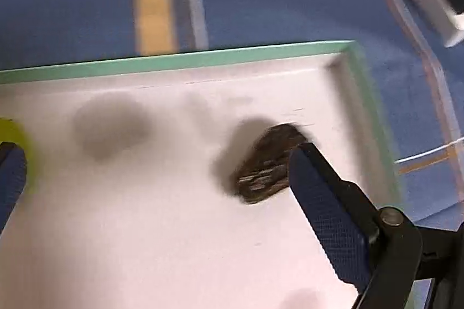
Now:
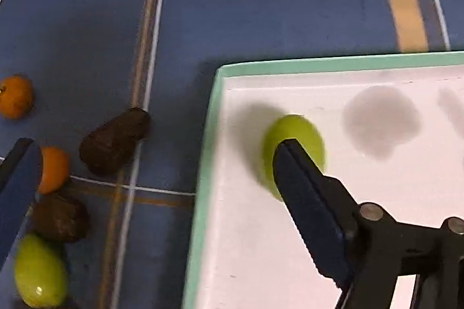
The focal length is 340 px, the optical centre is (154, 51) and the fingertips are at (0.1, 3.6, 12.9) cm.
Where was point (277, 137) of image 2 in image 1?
out of view
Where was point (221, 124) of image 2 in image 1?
out of view
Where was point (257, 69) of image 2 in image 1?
out of view
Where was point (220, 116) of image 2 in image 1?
out of view
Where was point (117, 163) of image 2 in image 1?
out of view
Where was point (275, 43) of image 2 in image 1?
[27, 56]
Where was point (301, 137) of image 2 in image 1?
[18, 140]
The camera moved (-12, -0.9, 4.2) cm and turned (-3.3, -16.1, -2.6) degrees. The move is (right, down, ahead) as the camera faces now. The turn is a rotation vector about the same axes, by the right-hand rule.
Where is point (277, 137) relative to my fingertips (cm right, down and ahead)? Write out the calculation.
Match in image 1: out of view, so can't triangulate
Estimated depth ≈ 17.2 cm
Right of the camera ≈ 6.7 cm
Down from the camera ≈ 4.6 cm
Offset = (right, down, depth) − fingertips = (6.7, 4.6, 17.2) − (0.1, 3.6, 12.9) = (6.6, 1.0, 4.3) cm
If I closed now, would that point be between the fingertips? no
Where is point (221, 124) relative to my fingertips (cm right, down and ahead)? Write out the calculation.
Match in image 1: out of view, so can't triangulate
Estimated depth ≈ 21.5 cm
Right of the camera = (x − centre x) × depth ÷ focal length = (221 − 154) × 21.5 ÷ 340 = 4.2 cm
Down from the camera = (y − centre y) × depth ÷ focal length = (124 − 51) × 21.5 ÷ 340 = 4.6 cm
Offset = (right, down, depth) − fingertips = (4.2, 4.6, 21.5) − (0.1, 3.6, 12.9) = (4.1, 1.0, 8.6) cm
If I closed now, would that point be between the fingertips? no
